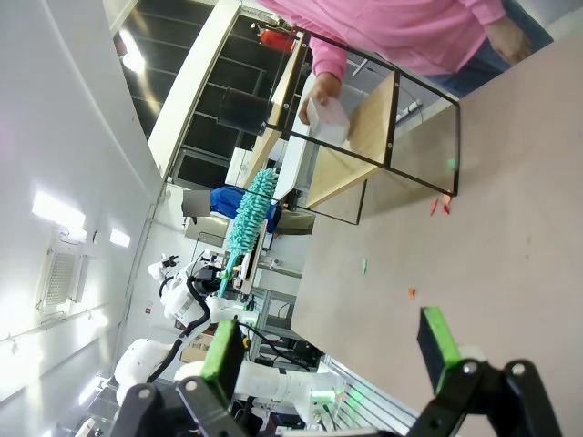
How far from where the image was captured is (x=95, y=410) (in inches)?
139.61

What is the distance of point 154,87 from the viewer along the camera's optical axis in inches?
205.85

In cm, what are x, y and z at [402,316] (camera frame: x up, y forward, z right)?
(-16.8, 59.8, 22.3)

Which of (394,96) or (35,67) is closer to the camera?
(394,96)

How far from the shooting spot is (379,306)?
686mm

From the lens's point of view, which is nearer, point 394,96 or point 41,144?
point 394,96

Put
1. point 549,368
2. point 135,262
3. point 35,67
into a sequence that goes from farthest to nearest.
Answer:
point 135,262 → point 35,67 → point 549,368

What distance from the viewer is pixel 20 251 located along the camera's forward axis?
1987mm

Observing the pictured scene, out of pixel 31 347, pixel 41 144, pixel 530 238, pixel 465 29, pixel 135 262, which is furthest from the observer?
pixel 135 262

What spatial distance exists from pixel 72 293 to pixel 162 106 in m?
3.53

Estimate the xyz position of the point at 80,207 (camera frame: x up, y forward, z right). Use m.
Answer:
(0.217, 2.892, -2.055)

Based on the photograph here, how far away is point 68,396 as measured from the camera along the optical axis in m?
3.39

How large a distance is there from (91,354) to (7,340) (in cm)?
253.3

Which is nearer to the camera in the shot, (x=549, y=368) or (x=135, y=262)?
(x=549, y=368)

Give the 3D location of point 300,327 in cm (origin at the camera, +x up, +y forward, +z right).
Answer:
(-34.5, 113.1, 5.0)

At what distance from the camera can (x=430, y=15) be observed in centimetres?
49.3

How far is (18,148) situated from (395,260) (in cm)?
226.1

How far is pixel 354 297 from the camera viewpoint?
80.9cm

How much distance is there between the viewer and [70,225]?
9.050 ft

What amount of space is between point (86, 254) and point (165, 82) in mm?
3513

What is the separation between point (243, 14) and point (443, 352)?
7.01 m

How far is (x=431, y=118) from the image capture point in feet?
2.17

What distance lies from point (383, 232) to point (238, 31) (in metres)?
6.27
